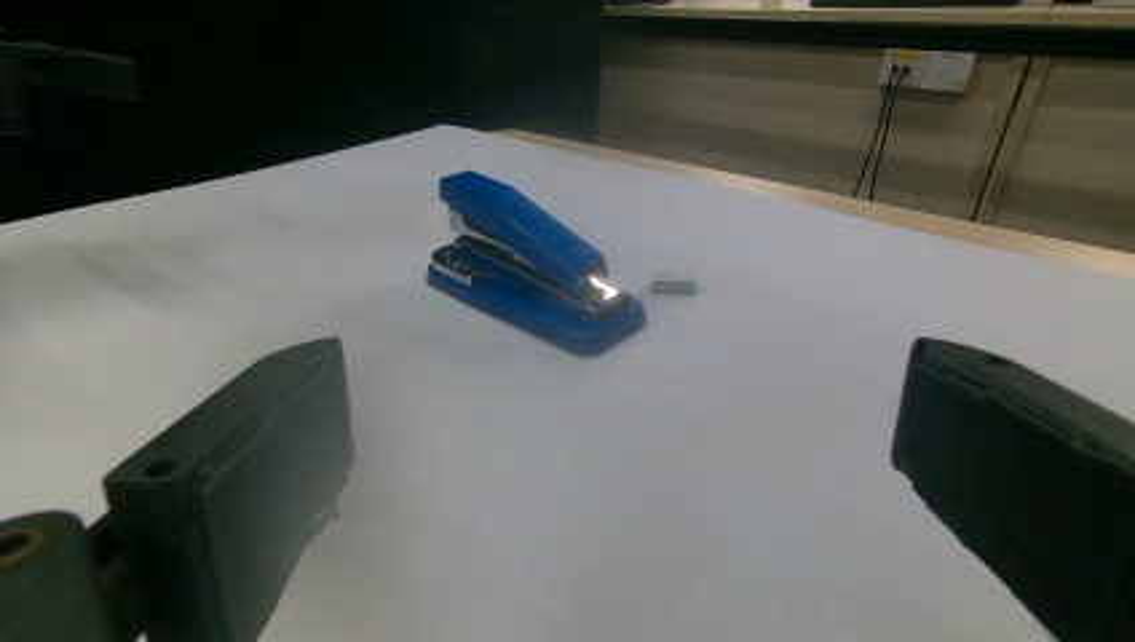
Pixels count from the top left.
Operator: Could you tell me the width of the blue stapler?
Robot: About 5.8cm.
